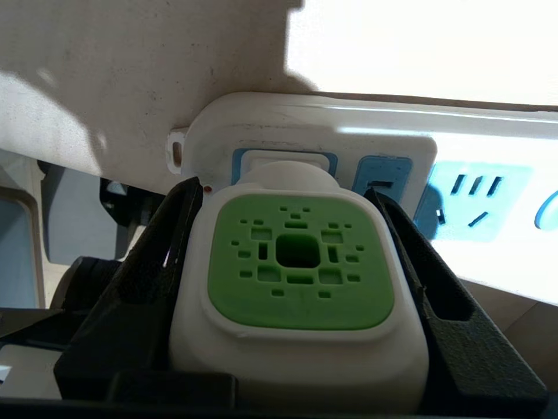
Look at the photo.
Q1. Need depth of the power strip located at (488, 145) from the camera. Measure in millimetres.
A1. 146 millimetres

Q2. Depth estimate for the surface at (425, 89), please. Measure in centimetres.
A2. 16.0 centimetres

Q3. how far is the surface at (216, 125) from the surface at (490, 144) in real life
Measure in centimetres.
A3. 10.1 centimetres

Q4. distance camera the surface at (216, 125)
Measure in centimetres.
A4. 14.0 centimetres

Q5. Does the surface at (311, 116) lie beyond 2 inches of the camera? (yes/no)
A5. yes

